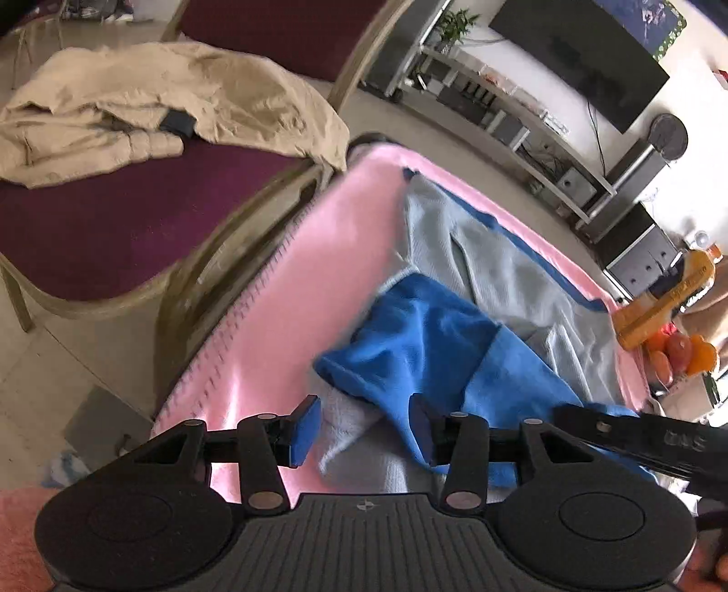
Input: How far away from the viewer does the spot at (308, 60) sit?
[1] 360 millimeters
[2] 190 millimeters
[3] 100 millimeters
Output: 1
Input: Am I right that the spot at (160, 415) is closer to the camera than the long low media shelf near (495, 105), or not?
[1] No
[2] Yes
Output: 2
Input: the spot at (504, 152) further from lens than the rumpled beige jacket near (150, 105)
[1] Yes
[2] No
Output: 1
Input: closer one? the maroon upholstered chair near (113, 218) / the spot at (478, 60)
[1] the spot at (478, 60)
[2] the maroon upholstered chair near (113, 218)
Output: 2
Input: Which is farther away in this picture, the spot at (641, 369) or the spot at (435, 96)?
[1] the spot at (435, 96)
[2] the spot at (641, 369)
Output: 1
